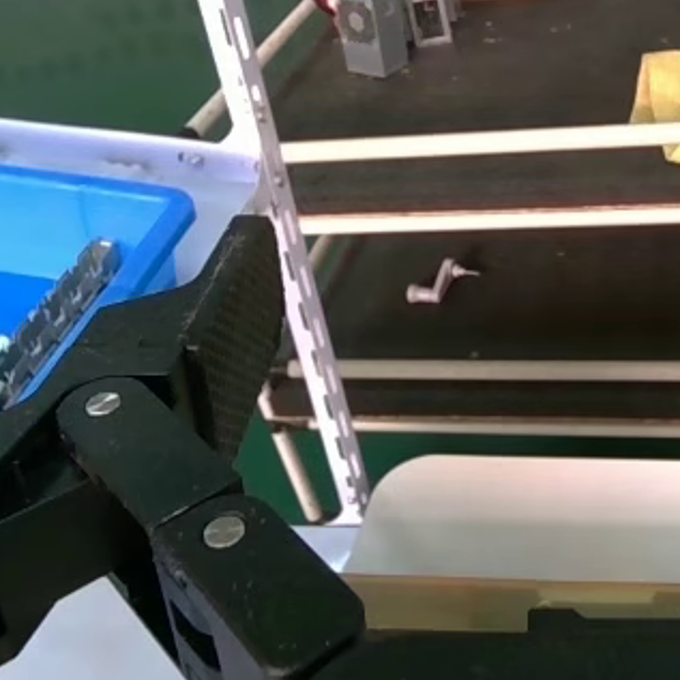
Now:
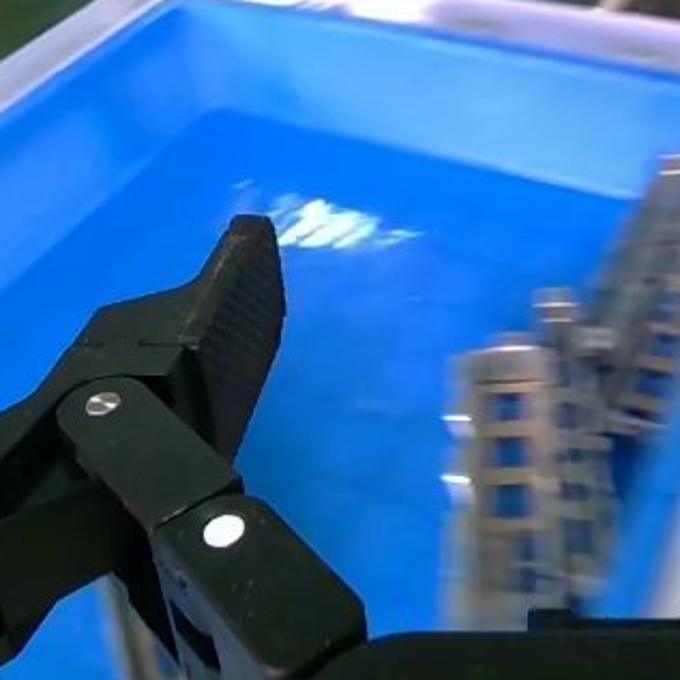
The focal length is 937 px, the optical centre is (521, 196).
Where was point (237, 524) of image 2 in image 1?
on the gripper
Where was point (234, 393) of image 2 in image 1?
on the gripper
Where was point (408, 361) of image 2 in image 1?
out of view
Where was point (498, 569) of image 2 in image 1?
out of view
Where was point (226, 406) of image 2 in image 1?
on the gripper
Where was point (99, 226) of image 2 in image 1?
out of view
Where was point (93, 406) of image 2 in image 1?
on the gripper
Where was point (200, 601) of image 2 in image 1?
on the gripper
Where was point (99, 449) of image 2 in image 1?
on the gripper
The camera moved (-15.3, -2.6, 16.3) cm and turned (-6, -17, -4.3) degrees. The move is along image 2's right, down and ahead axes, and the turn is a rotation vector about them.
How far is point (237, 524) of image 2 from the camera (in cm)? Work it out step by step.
Same point in image 1: it moves with the camera, so can't triangulate
Depth by eye ~ 8.6 cm
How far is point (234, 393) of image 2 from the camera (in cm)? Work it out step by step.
Same point in image 1: it moves with the camera, so can't triangulate
Depth by eye ~ 13.2 cm
